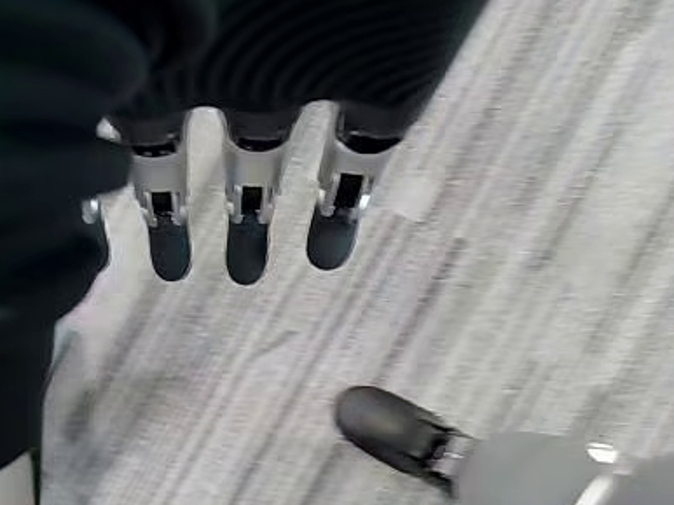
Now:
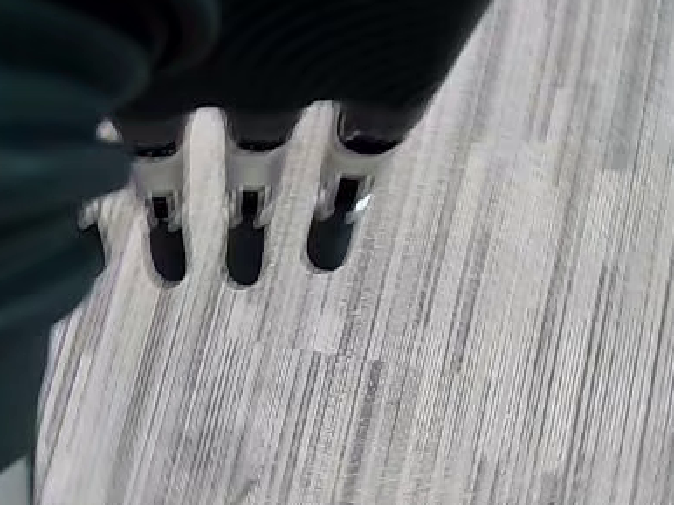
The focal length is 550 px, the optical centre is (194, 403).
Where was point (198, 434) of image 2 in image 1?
hidden
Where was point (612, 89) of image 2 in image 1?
out of view
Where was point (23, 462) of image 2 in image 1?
on the gripper
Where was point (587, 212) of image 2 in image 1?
out of view
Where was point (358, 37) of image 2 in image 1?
on the gripper
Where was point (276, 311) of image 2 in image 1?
hidden
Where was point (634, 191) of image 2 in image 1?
out of view
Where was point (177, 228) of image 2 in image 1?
on the gripper
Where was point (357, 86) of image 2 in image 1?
on the gripper
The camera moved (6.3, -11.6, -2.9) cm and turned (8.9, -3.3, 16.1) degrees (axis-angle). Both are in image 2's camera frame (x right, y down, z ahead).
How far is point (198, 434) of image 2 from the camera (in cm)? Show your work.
In image 1: hidden, so can't triangulate
Depth by eye ≈ 71.5 cm
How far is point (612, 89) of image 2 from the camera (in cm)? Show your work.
In image 1: out of view, so can't triangulate
Depth by eye ≈ 59.7 cm
